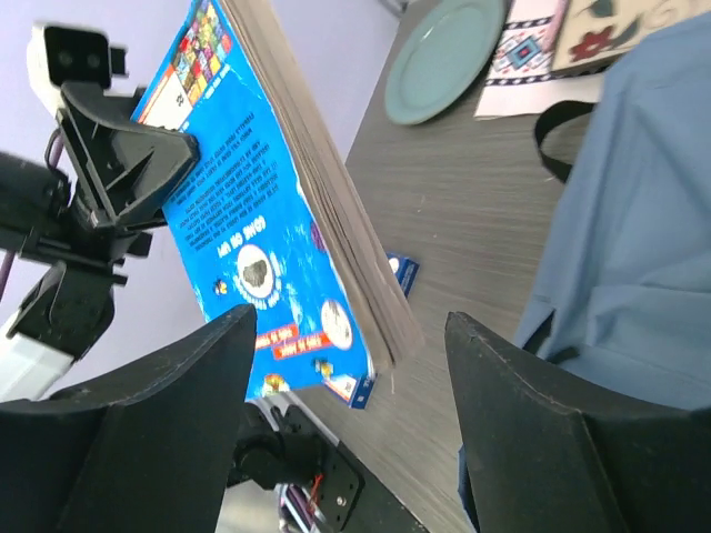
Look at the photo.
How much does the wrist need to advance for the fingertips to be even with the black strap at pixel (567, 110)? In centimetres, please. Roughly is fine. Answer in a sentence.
The forward offset of the black strap at pixel (567, 110) from the gripper's fingertips along the tool axis is 32 centimetres.
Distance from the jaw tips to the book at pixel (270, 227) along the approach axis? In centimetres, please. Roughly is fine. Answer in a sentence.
The book at pixel (270, 227) lies ahead of the gripper tips, along the gripper axis, by 7 centimetres.
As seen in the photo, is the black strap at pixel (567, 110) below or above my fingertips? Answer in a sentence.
In the photo, the black strap at pixel (567, 110) is above the fingertips.
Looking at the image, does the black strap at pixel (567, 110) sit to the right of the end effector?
Yes
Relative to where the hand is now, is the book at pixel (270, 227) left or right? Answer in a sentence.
The book at pixel (270, 227) is positioned to the gripper's left.
